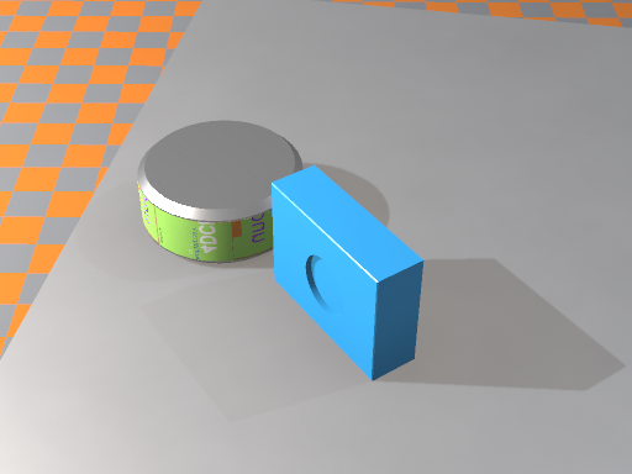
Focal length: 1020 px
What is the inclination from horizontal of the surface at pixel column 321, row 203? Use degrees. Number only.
0
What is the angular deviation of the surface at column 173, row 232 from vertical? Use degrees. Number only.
0
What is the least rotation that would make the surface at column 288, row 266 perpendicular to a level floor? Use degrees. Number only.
0
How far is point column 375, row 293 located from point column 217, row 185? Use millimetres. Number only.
123
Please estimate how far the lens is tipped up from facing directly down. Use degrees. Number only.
50
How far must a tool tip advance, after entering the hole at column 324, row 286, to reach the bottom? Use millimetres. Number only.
3
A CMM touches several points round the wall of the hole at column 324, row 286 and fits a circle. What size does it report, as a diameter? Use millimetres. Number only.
30
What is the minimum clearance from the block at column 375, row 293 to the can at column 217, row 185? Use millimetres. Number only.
15
